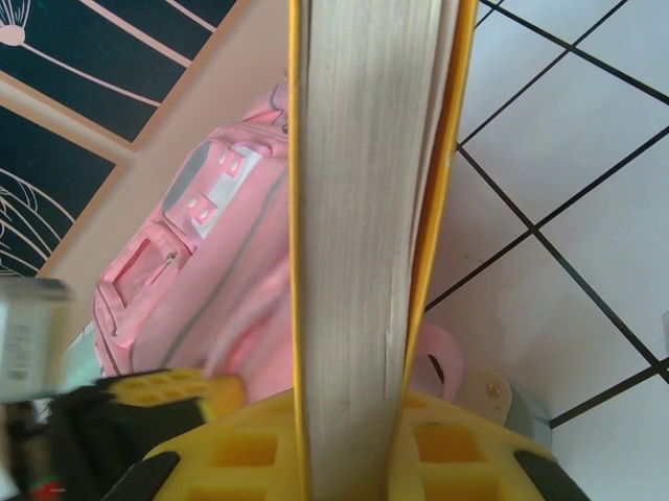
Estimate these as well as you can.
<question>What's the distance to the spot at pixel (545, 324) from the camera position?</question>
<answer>23.5 centimetres</answer>
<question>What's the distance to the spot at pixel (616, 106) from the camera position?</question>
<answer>25.4 centimetres</answer>
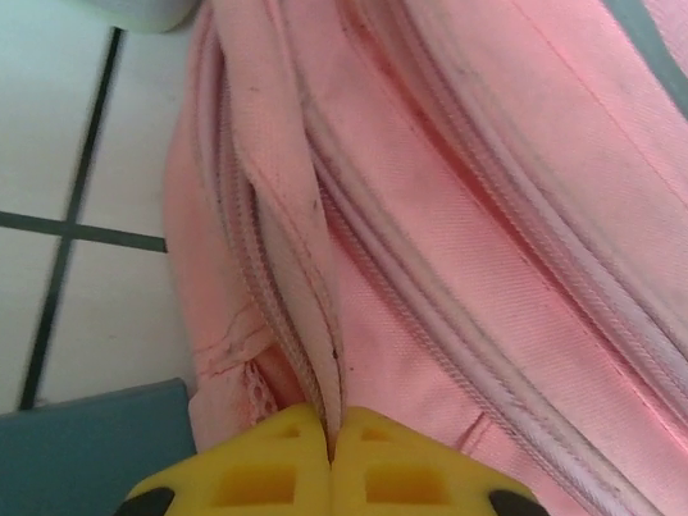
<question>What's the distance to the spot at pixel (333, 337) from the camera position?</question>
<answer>9.3 centimetres</answer>
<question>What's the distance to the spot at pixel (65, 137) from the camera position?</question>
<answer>13.0 centimetres</answer>
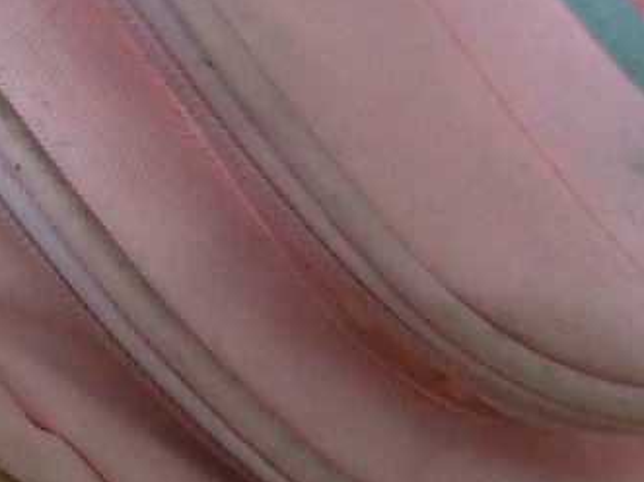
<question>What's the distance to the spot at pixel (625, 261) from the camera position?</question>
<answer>9.4 centimetres</answer>
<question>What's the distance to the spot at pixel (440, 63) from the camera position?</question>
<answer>9.5 centimetres</answer>
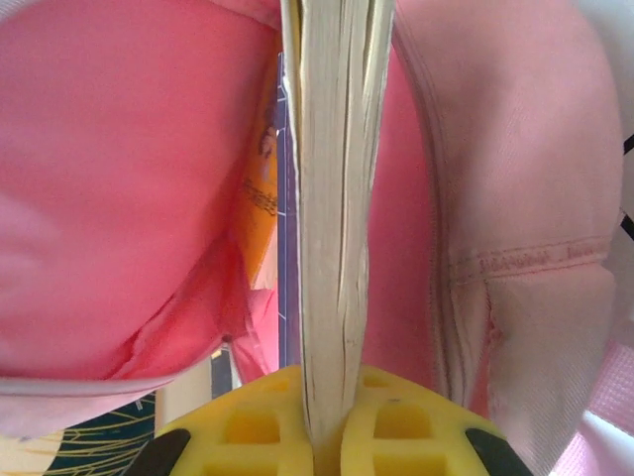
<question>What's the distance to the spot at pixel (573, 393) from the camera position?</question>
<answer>11.1 centimetres</answer>
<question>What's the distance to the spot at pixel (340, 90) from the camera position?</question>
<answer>5.5 centimetres</answer>
